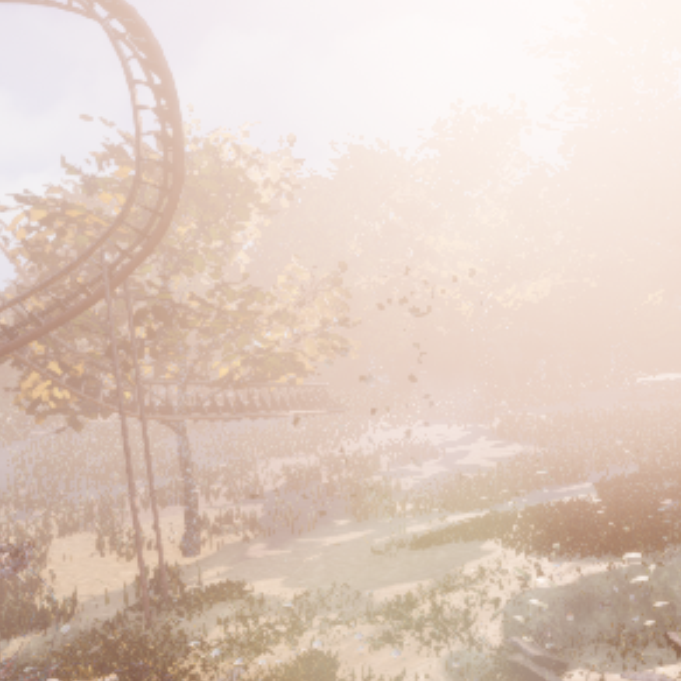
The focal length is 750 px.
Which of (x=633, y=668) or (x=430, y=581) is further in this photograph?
(x=430, y=581)

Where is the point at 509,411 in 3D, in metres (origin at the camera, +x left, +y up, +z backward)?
(-14.88, -6.13, -63.13)

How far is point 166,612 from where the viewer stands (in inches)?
987

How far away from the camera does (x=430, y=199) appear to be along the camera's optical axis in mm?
64778

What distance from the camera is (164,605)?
25815 millimetres

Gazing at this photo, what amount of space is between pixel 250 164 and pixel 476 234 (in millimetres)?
24514

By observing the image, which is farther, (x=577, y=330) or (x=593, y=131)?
(x=577, y=330)

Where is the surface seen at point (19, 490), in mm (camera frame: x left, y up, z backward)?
(21259, -10182, -55173)

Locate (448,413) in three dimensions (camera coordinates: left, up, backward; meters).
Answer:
(-9.80, -6.38, -64.57)

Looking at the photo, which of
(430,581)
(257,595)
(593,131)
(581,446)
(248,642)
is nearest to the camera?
(248,642)

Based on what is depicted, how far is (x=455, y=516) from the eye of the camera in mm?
34245

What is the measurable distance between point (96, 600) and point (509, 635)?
2091cm

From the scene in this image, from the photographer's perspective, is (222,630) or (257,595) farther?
(257,595)

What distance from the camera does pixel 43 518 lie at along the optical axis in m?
45.0

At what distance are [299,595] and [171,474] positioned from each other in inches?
1339

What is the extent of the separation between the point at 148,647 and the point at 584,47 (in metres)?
61.6

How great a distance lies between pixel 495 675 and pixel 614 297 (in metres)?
56.0

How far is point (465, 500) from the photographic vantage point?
37.3m

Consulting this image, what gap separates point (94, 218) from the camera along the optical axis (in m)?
33.1

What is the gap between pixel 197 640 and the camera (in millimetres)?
21029

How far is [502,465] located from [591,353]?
3014 centimetres

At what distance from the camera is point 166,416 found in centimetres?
3679

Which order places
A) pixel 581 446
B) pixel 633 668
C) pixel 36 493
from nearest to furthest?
1. pixel 633 668
2. pixel 581 446
3. pixel 36 493
